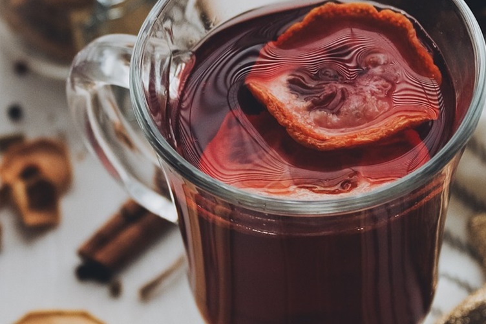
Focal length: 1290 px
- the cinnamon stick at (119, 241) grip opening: 0.5 inches
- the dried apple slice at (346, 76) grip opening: 1.7 inches
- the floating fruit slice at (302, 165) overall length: 1.9 inches
